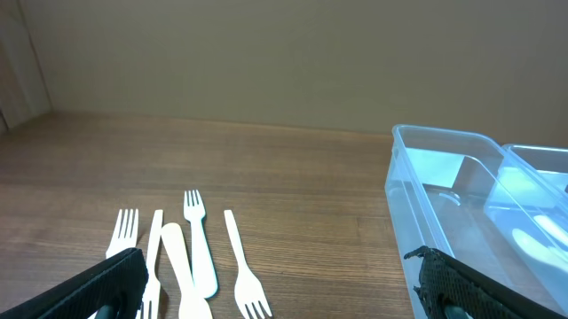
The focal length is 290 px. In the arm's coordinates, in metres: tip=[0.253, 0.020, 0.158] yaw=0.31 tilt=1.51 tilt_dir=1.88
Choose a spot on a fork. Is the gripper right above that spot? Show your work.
Fork: at (249, 292)
Spot straight below the gripper: below the picture
Gap right in the picture ≈ -0.021 m
Gap up in the picture ≈ 0.107 m
Picture right, in the arm's axes = (cos(yaw), sin(yaw)) = (cos(0.31), sin(0.31)) = (0.952, 0.305)
Picture up, in the arm's axes = (-sin(yaw), cos(yaw)) = (-0.305, 0.952)
Move = gap right × picture right + gap up × picture up = -0.021 × (0.952, 0.305) + 0.107 × (-0.305, 0.952) = (-0.053, 0.095) m
Goal = tip + move = (0.253, 0.020) + (-0.053, 0.095) = (0.200, 0.115) m
Distance to move = √((-0.053)² + 0.095²) = 0.109 m
Lined up (within 0.02 m)? 0.109 ≥ 0.02, so no
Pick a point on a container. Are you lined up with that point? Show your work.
Container: at (474, 208)
Spot straight below the gripper: below the picture
Gap right in the picture ≈ 0.282 m
Gap up in the picture ≈ 0.255 m
Picture right, in the arm's axes = (cos(yaw), sin(yaw)) = (cos(0.31), sin(0.31)) = (0.952, 0.305)
Picture up, in the arm's axes = (-sin(yaw), cos(yaw)) = (-0.305, 0.952)
Move = gap right × picture right + gap up × picture up = 0.282 × (0.952, 0.305) + 0.255 × (-0.305, 0.952) = (0.191, 0.329) m
Goal = tip + move = (0.253, 0.020) + (0.191, 0.329) = (0.444, 0.349) m
Distance to move = √(0.191² + 0.329²) = 0.380 m
Lined up (within 0.02 m)? 0.380 ≥ 0.02, so no
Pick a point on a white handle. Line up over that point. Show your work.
White handle: at (201, 262)
Spot straight below the gripper: below the picture
Gap right in the picture ≈ -0.074 m
Gap up in the picture ≈ 0.136 m
Picture right, in the arm's axes = (cos(yaw), sin(yaw)) = (cos(0.31), sin(0.31)) = (0.952, 0.305)
Picture up, in the arm's axes = (-sin(yaw), cos(yaw)) = (-0.305, 0.952)
Move = gap right × picture right + gap up × picture up = -0.074 × (0.952, 0.305) + 0.136 × (-0.305, 0.952) = (-0.112, 0.107) m
Goal = tip + move = (0.253, 0.020) + (-0.112, 0.107) = (0.141, 0.127) m
Distance to move = √((-0.112)² + 0.107²) = 0.155 m
Already lined up (within 0.02 m)? 0.155 ≥ 0.02, so no
